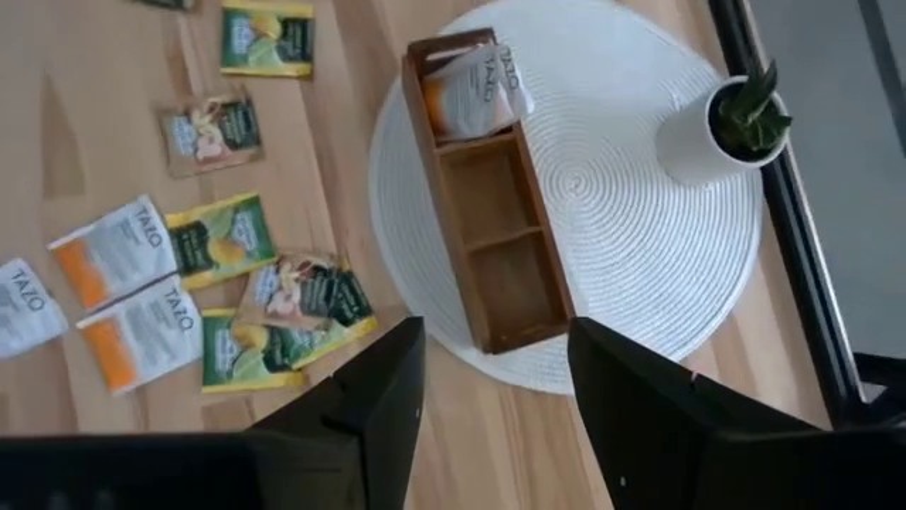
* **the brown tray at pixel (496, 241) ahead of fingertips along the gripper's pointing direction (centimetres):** 24.7
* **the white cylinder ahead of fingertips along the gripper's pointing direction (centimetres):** 28.0
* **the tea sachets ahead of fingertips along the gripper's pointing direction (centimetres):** 24.4
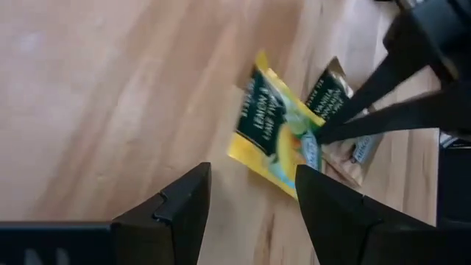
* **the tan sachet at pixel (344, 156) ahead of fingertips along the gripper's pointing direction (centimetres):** 6.2
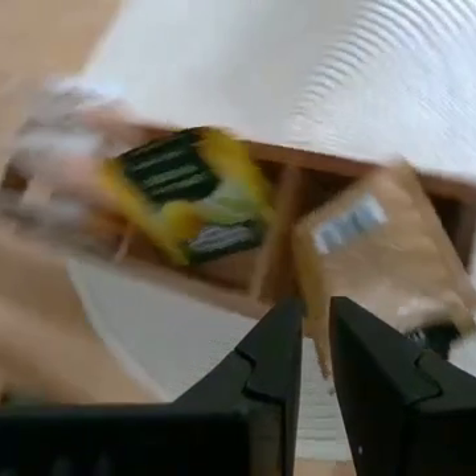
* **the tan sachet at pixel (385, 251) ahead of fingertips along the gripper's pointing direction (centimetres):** 5.1
